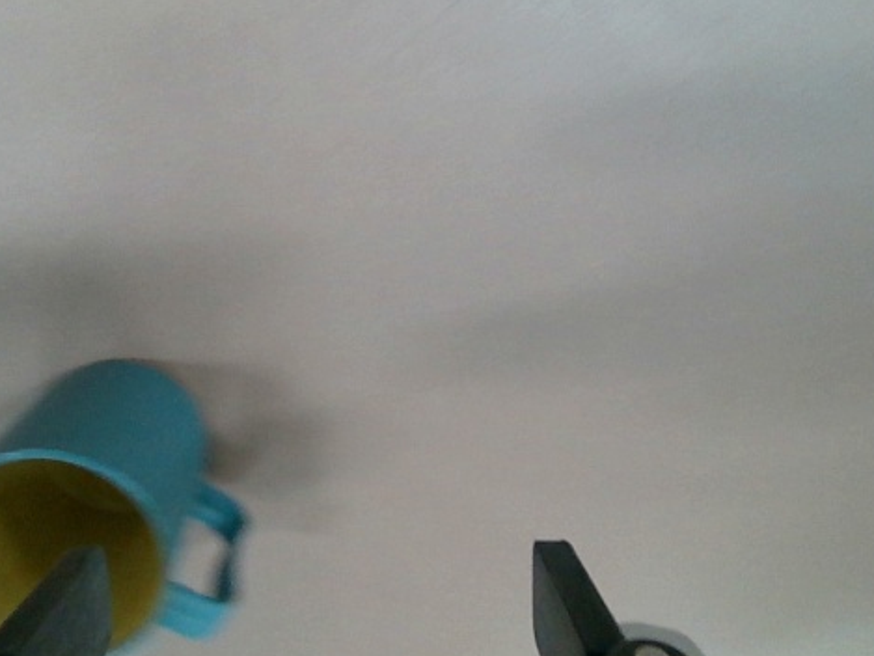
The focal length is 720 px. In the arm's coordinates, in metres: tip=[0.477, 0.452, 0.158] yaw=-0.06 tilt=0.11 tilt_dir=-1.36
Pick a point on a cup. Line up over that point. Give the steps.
Cup: at (84, 496)
Spot straight below the gripper: (330, 353)
Gap right in the image ≈ -0.102 m
Gap up in the image ≈ -0.052 m
Image right, in the arm's axes = (cos(yaw), sin(yaw)) = (cos(-0.06), sin(-0.06)) = (0.998, -0.060)
Image up, in the arm's axes = (-sin(yaw), cos(yaw)) = (0.060, 0.998)
Move = gap right * image right + gap up * image up = -0.102 * (0.998, -0.060) + (-0.052) * (0.060, 0.998) = (-0.105, -0.046) m
Target = tip + move = (0.477, 0.452) + (-0.105, -0.046) = (0.372, 0.406) m
Length of the move = sqrt((-0.105)^2 + (-0.046)^2) = 0.115 m
Lined up before moving (within 0.02 m)? 0.115 >= 0.02, so no
